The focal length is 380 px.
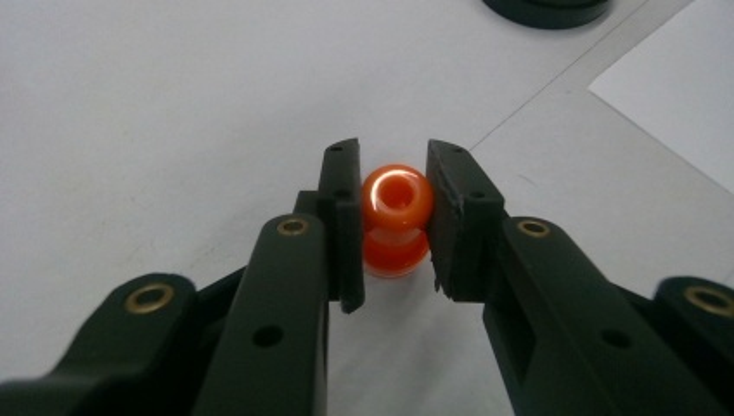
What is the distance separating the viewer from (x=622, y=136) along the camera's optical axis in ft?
0.491

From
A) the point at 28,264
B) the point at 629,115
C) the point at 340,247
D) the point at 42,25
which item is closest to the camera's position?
the point at 340,247

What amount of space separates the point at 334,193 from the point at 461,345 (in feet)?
0.220

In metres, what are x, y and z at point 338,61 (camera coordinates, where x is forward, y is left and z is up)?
(0.166, 0.013, 0.065)

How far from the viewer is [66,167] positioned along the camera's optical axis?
144mm

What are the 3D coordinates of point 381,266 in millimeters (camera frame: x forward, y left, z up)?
(108, -4, -17)

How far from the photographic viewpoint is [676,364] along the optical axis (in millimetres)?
49

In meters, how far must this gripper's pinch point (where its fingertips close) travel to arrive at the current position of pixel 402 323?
0.044

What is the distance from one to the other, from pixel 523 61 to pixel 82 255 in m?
0.190

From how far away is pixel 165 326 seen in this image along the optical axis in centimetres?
5.5

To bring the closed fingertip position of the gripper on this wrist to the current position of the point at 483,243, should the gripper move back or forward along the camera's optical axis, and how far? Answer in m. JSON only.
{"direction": "back", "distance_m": 0.022}

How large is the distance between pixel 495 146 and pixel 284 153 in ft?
0.271

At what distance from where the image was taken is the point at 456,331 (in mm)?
119

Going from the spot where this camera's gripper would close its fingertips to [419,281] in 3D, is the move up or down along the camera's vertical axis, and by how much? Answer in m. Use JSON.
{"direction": "down", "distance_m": 0.029}

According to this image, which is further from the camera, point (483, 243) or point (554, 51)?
point (554, 51)

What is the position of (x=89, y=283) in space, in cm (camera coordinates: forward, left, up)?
(12.5, 9.3, -2.5)

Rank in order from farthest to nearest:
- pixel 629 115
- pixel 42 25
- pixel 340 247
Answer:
pixel 42 25
pixel 629 115
pixel 340 247

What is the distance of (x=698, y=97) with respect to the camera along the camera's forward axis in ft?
0.514

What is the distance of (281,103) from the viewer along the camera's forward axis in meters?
0.157

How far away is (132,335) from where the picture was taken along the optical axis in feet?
0.175

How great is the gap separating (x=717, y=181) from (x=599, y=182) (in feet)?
0.145

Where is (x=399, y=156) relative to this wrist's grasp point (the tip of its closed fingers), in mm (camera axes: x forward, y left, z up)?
(38, -8, 15)

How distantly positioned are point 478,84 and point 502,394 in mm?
119

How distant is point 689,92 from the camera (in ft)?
0.518

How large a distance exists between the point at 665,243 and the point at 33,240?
223mm

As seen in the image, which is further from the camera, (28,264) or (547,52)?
(547,52)

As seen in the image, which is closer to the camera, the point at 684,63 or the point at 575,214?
the point at 575,214
